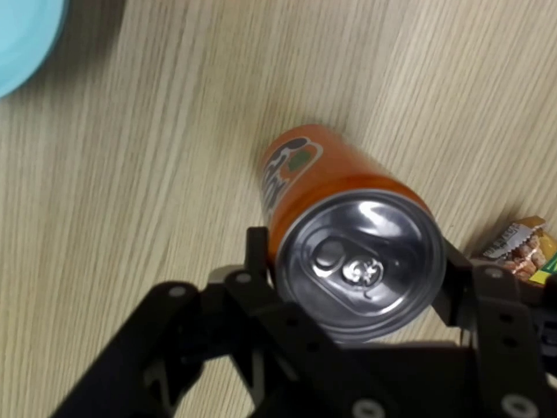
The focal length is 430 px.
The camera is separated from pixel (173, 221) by 9.7 inches.
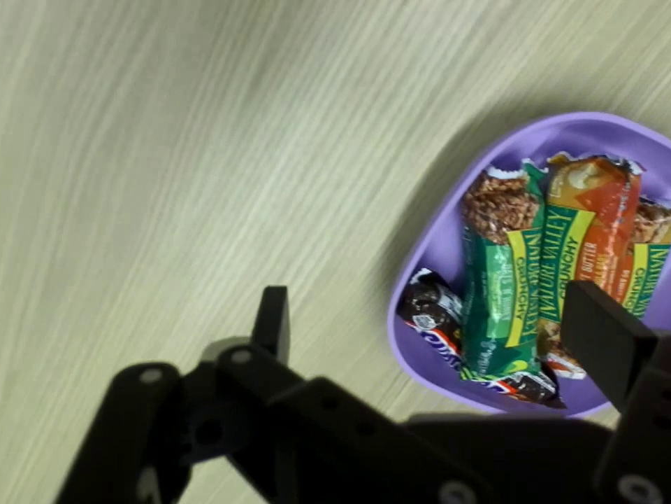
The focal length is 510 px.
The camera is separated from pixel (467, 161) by 10.9 inches.
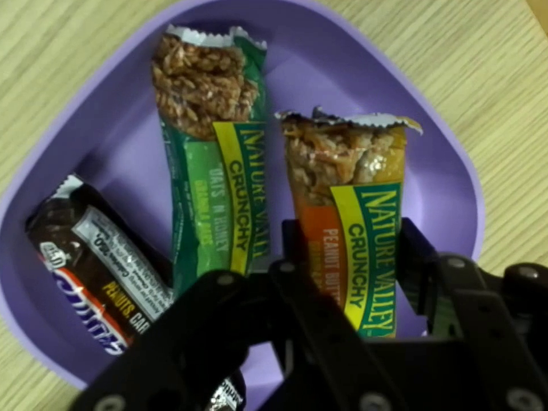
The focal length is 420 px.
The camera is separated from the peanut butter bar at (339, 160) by 5.5 inches.
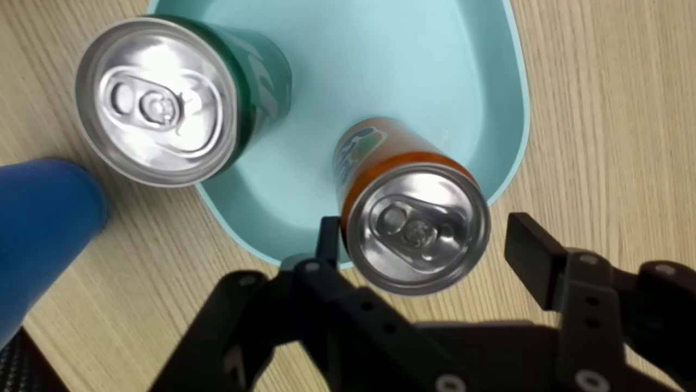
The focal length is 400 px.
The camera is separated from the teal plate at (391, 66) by 9.1 inches.
